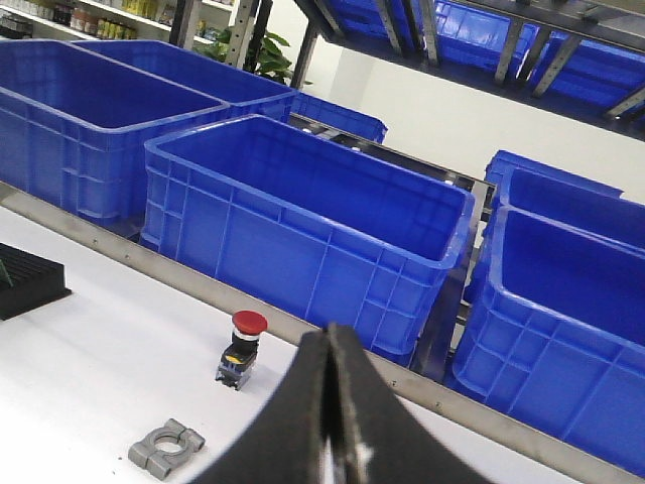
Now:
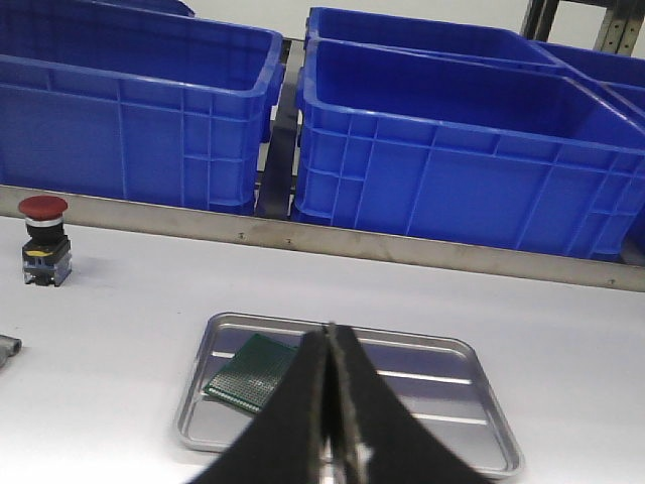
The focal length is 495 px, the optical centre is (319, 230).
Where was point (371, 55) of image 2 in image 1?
[559, 234]
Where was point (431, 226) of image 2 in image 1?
[593, 439]
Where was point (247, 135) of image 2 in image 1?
[425, 297]
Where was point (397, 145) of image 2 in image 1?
[575, 351]
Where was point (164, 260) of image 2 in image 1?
hidden
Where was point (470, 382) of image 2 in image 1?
out of view
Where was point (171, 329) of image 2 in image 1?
hidden
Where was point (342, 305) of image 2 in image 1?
out of view
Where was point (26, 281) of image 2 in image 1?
[216, 378]
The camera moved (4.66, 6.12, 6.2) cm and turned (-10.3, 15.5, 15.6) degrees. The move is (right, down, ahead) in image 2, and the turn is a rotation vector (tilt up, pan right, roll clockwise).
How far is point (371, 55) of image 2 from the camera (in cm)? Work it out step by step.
Match in image 1: (559, 234)
Lens distortion: small
Without the rotation = (559, 234) rotated by (10.3, -15.5, -15.6) degrees = (396, 104)
Disparity in y = 104 - 55 = 49 px
Pixels from centre = 104 - 230 = -126 px
Depth = (focal length * move down - pixels from centre * move ahead) / disparity = (495 * 6.12 - (-126) * 6.2) / 49 = (3029.4 - (-781.2)) / 49 = 3810.6 / 49 = 77.8 cm
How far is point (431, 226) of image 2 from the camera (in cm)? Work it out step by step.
Match in image 1: (593, 439)
Lens distortion: small
Without the rotation = (593, 439) rotated by (10.3, -15.5, -15.6) degrees = (458, 273)
Disparity in y = 273 - 226 = 47 px
Pixels from centre = 273 - 230 = 43 px
Depth = (focal length * move down - pixels from centre * move ahead) / disparity = (495 * 6.12 - 43 * 6.2) / 47 = (3029.4 - 266.6) / 47 = 2762.8 / 47 = 58.8 cm
